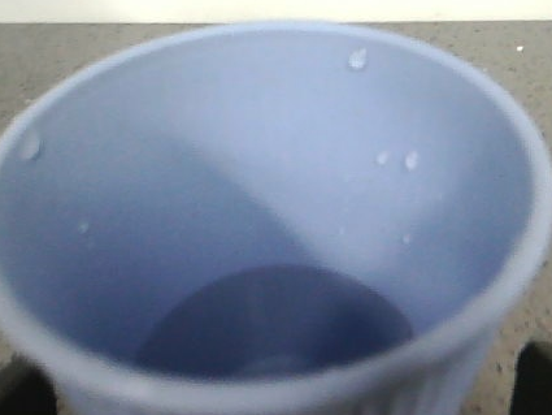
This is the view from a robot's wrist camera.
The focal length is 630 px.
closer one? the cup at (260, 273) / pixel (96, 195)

pixel (96, 195)

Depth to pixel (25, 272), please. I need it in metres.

0.092

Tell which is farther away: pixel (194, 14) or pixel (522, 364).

pixel (194, 14)

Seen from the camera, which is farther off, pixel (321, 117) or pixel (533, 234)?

pixel (321, 117)

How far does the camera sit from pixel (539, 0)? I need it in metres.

0.336

